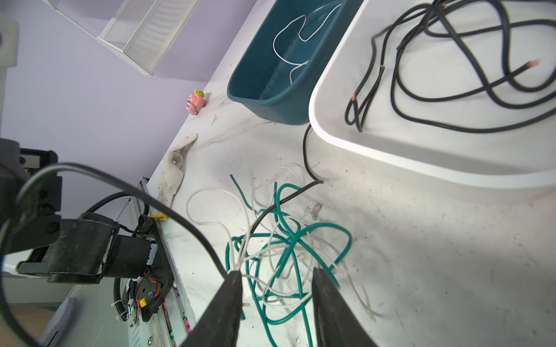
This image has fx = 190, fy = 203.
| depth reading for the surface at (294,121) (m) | 0.26 |
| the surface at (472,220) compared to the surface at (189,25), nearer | surface at (472,220) |
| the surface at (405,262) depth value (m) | 0.14 |
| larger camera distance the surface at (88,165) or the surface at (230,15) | surface at (230,15) |
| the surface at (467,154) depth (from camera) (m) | 0.14 |
